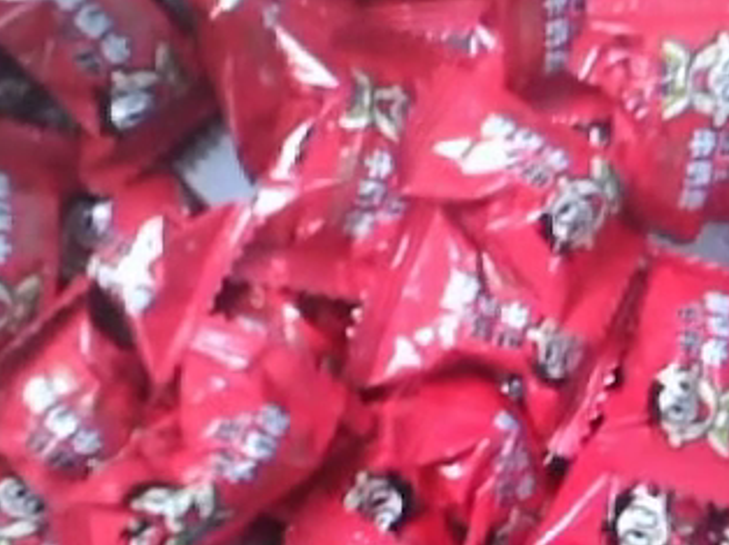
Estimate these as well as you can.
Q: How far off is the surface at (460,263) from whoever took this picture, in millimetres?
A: 164
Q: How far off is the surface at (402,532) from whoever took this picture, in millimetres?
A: 164
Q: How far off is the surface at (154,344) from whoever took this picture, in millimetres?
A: 166
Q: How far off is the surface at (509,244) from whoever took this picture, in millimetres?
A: 160
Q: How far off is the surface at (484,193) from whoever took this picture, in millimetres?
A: 161
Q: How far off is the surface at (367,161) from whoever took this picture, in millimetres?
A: 168
